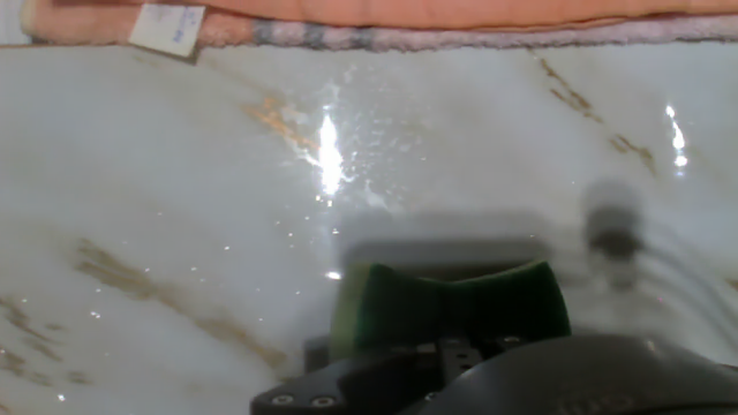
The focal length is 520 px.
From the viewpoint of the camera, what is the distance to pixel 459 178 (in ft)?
0.787

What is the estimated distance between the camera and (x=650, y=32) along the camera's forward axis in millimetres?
241

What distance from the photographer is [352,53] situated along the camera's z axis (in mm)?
237

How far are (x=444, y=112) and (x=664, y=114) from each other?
0.341ft

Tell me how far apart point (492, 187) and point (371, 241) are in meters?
0.061

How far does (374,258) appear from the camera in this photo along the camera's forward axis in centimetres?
23.7

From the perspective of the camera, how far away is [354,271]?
0.229 meters

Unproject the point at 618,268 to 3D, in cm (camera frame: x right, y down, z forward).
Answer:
(11.3, 2.7, 24.4)

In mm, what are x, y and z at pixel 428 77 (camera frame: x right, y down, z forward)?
(24, -60, 239)

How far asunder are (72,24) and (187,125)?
63mm

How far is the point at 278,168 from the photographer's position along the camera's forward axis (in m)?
0.235

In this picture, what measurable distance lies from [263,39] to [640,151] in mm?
180

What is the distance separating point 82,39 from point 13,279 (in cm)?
10.8

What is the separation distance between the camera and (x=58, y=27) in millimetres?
224

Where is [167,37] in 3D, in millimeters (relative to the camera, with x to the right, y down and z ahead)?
(-89, -74, 224)

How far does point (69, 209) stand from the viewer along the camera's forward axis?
229 millimetres

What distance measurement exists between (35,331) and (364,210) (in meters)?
0.153

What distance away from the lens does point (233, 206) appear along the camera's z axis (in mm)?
234
